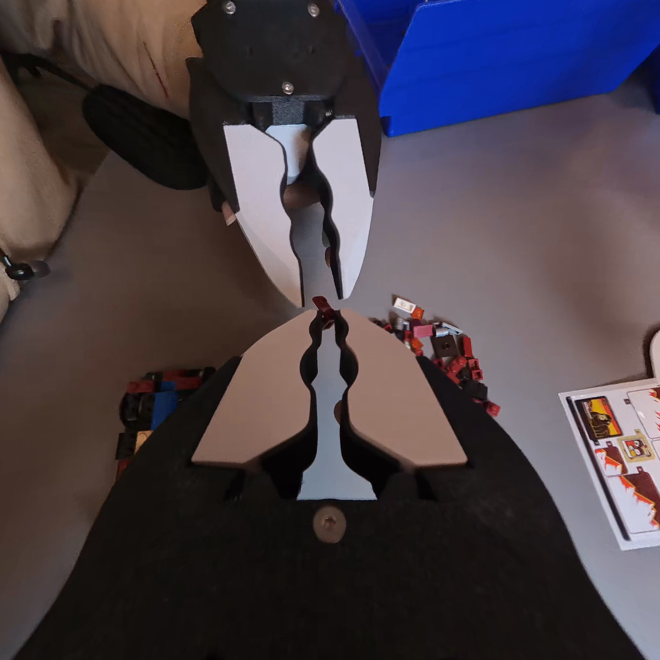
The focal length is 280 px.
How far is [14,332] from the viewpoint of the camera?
22.1cm

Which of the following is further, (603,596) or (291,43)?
(603,596)

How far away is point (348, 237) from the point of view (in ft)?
0.476

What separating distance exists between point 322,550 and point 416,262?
230 millimetres

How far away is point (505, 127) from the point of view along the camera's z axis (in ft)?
0.952

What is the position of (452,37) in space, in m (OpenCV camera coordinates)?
(0.093, -0.220, 0.208)

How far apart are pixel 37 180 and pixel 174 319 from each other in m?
0.164

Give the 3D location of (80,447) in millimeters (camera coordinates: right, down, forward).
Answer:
(-175, 82, 194)

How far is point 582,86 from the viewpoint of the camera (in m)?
0.286

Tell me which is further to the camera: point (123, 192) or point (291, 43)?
point (123, 192)

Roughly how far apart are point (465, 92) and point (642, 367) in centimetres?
27.7

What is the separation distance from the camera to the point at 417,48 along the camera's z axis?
210 millimetres

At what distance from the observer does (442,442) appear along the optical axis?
0.068 metres

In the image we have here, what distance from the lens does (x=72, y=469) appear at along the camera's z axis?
0.622ft

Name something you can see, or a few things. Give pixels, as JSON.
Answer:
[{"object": "tiny dark-red brick", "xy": [323, 310]}]

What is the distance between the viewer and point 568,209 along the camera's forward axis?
0.843 ft

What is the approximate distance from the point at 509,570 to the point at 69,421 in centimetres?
26.7

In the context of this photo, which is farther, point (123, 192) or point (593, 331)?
point (123, 192)
